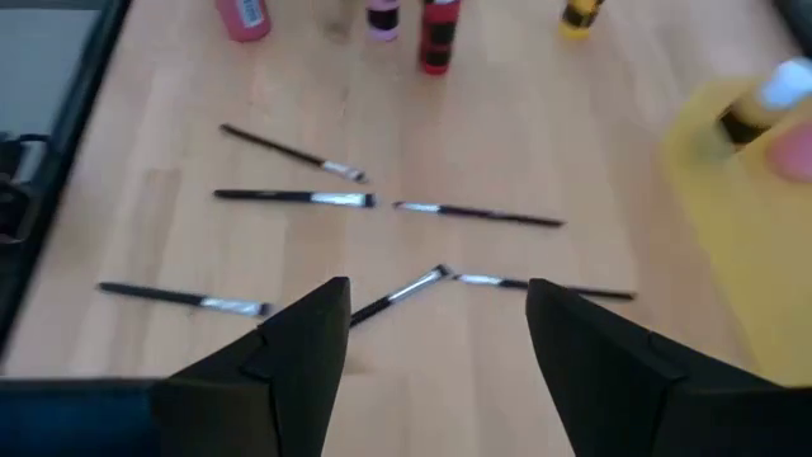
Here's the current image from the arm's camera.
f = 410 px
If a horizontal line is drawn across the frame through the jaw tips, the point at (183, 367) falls below it.
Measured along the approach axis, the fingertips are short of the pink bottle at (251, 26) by 13.9in.
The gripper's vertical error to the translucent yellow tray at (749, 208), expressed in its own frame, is 2.2in down.
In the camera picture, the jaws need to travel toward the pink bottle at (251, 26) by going up.
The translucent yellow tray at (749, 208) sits 15.1in from the gripper's fingertips.
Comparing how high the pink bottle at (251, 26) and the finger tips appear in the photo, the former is higher.
